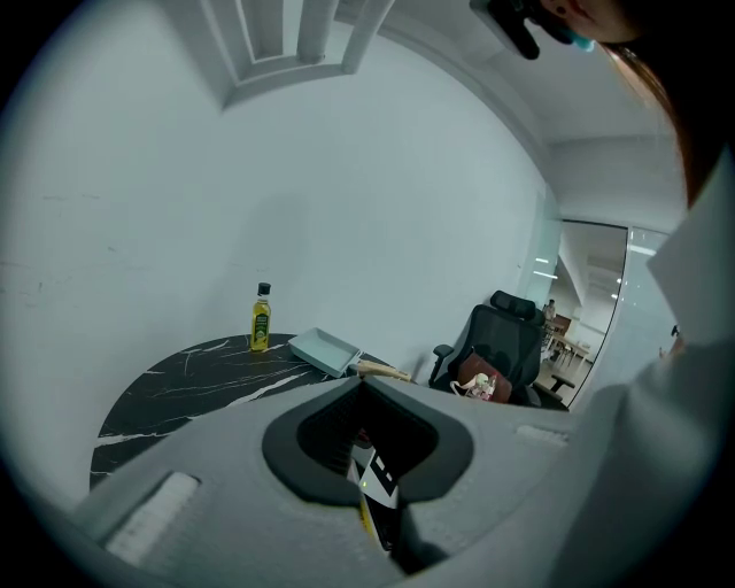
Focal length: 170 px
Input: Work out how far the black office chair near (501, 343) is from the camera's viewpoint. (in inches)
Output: Around 41.2 inches.
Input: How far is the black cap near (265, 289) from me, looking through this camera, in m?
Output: Close to 0.449 meters.
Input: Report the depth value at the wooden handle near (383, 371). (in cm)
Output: I'd say 48.5 centimeters.
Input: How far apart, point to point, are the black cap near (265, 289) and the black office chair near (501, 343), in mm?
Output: 1458 millimeters
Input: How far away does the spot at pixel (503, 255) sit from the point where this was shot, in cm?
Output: Roughly 119.8 centimeters.
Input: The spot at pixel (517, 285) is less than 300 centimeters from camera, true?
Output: Yes
